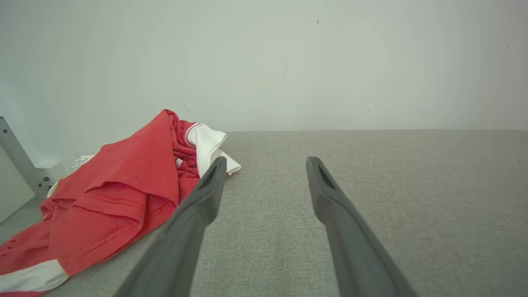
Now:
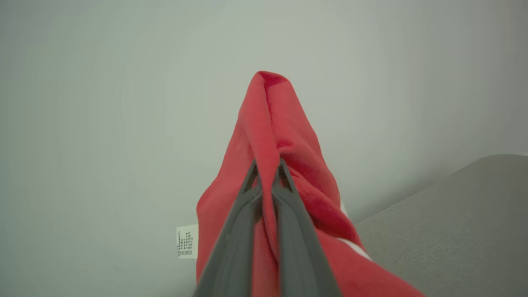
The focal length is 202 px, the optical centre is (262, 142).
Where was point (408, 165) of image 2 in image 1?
[434, 106]
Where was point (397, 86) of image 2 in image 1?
[443, 24]
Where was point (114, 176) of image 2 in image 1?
[203, 41]
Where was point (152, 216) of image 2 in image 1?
[219, 77]
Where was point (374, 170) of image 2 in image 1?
[398, 100]
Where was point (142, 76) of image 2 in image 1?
out of view
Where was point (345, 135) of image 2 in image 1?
[379, 56]
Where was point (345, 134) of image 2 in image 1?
[379, 55]
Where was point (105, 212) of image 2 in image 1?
[192, 65]
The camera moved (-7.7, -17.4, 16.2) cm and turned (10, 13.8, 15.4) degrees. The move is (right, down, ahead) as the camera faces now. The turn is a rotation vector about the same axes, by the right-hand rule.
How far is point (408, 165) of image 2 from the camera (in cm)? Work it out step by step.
Match in image 1: (434, 106)
Lens distortion: too large to triangulate
Estimated depth ≈ 56.2 cm
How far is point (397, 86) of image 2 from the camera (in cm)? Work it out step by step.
Match in image 1: (443, 24)
Lens distortion: too large to triangulate
Estimated depth ≈ 48.5 cm
